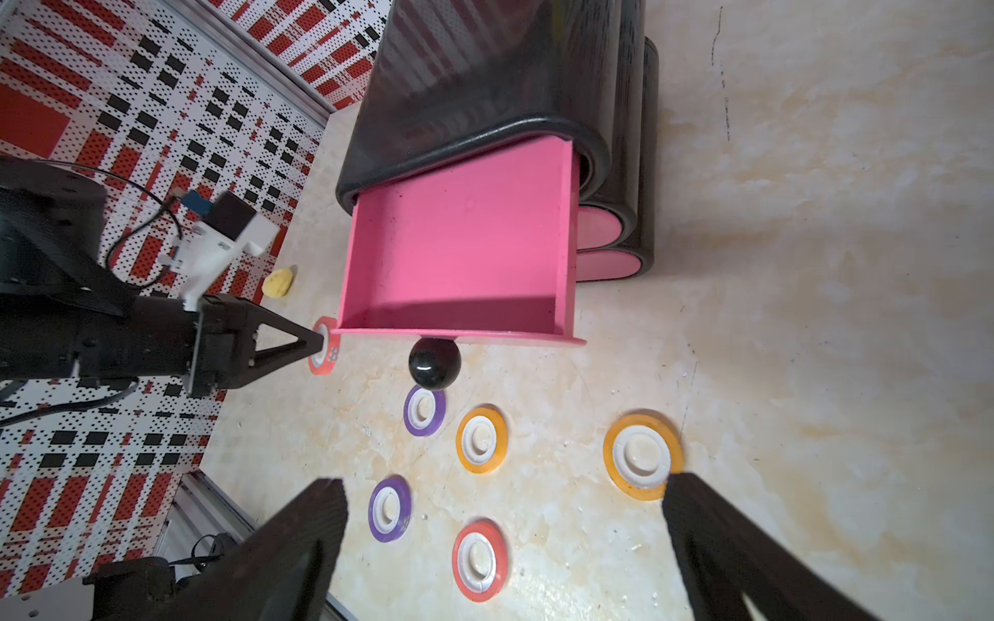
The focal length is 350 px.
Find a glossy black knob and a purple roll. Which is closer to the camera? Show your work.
Glossy black knob: at (433, 363), depth ≈ 20.0 cm
Purple roll: at (388, 527), depth ≈ 36.1 cm
Compare the depths: 20.0 < 36.1
Answer: glossy black knob
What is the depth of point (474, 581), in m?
0.300
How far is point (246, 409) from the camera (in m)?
0.600
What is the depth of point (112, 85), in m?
0.560
